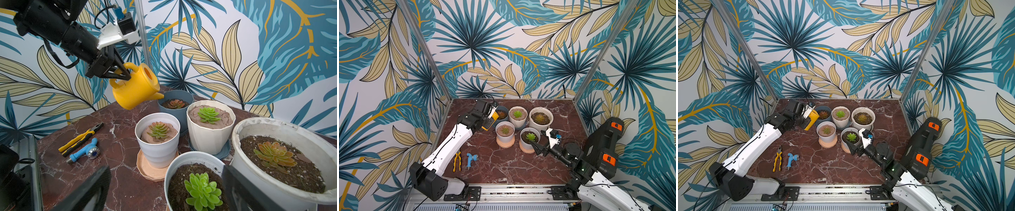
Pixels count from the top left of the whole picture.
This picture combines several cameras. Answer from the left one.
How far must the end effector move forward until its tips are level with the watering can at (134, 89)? 0.263 metres
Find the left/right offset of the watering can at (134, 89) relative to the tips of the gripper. 0.092 metres to the left
